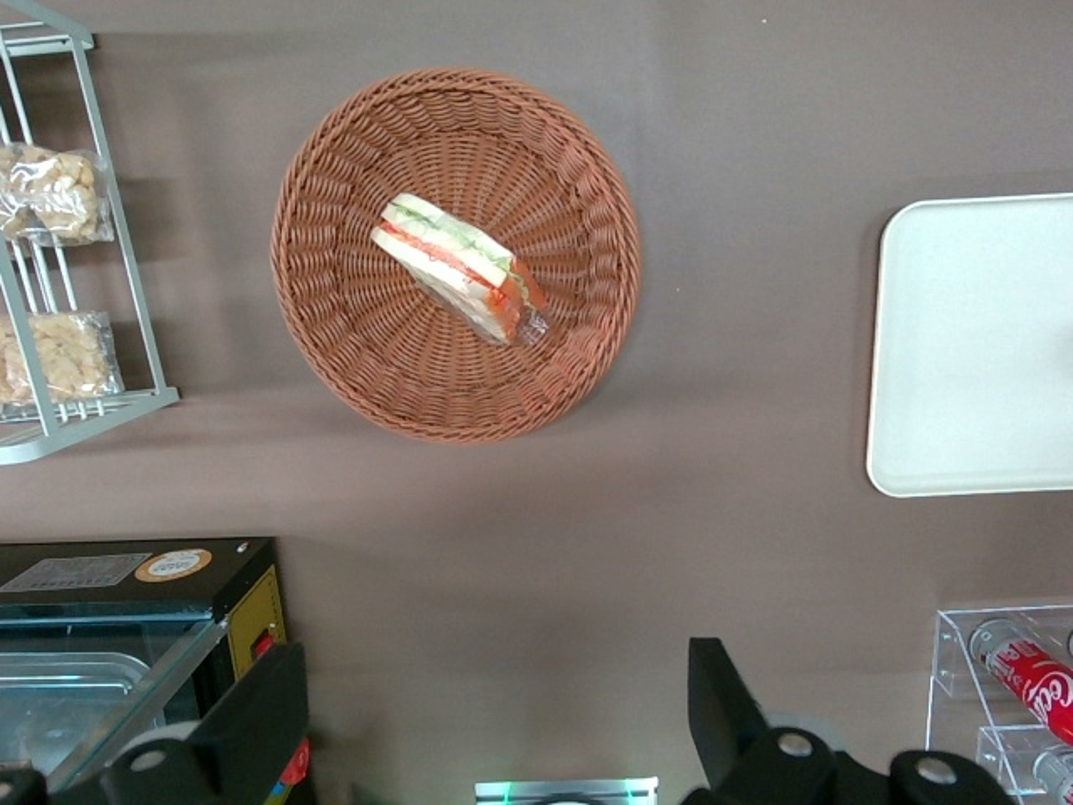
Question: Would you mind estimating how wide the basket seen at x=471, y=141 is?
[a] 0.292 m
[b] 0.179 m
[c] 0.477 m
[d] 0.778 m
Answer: [a] 0.292 m

